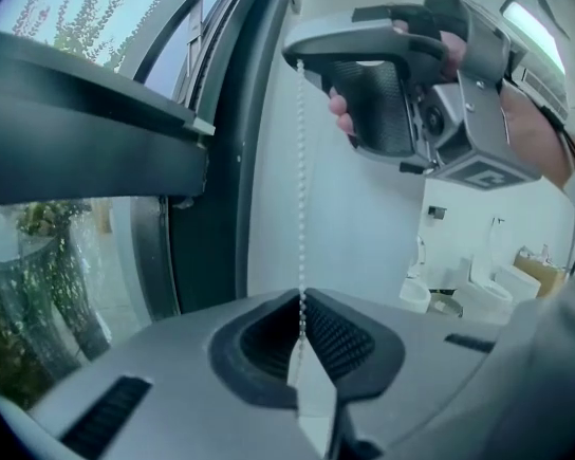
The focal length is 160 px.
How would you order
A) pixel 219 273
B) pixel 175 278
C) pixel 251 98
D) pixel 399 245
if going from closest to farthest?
pixel 251 98 → pixel 399 245 → pixel 219 273 → pixel 175 278

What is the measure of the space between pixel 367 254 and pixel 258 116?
23.6 centimetres

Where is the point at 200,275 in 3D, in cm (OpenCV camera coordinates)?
(-13.5, 7.2, 23.2)

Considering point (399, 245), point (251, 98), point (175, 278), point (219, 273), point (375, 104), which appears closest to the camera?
point (375, 104)

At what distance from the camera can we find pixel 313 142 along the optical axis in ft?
0.598

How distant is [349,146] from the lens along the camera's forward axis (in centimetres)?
17.1

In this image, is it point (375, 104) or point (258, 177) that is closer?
point (375, 104)

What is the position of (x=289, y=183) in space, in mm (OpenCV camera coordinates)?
(2, -61, 204)

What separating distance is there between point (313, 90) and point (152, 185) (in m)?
0.225

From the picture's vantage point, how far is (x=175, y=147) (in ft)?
0.451

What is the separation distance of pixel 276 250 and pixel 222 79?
9.41 inches

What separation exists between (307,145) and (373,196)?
4.21 inches

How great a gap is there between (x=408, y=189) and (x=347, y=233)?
0.097 metres

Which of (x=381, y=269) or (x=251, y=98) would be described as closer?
(x=251, y=98)

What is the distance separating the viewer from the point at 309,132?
0.593 feet

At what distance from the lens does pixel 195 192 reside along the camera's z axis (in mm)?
182

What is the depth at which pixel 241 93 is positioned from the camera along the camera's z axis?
15.7 cm

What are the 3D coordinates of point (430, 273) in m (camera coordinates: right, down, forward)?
(1.760, 0.594, 1.535)

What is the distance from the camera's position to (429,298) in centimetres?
106.7

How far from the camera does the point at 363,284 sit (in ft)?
0.677

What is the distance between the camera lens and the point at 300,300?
105 millimetres

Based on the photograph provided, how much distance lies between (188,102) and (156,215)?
0.175 meters

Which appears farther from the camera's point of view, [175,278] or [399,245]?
[175,278]
